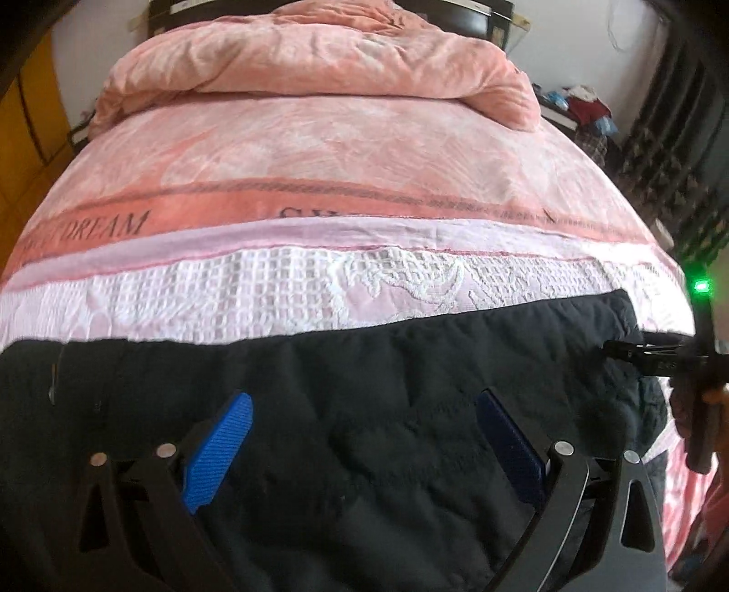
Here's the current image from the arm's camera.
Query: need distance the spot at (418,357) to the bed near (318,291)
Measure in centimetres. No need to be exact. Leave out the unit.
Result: 9
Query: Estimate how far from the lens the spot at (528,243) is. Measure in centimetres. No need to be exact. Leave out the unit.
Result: 29
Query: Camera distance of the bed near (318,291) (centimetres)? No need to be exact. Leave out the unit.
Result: 22
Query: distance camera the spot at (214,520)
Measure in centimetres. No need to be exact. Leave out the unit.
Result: 12
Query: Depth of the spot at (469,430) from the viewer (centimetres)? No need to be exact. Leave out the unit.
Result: 17
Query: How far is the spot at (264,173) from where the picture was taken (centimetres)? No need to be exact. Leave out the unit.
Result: 30
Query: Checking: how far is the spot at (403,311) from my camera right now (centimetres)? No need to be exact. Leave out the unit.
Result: 22
